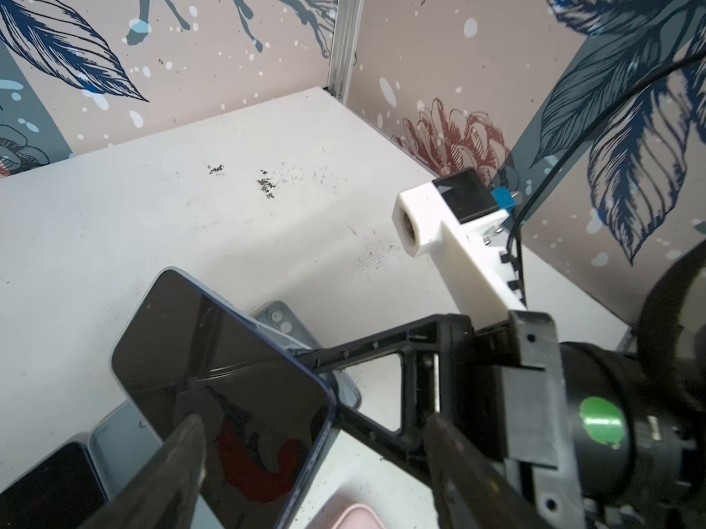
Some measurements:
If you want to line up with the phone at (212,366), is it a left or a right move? Left
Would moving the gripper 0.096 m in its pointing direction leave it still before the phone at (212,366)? No
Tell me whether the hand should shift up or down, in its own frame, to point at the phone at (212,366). Down
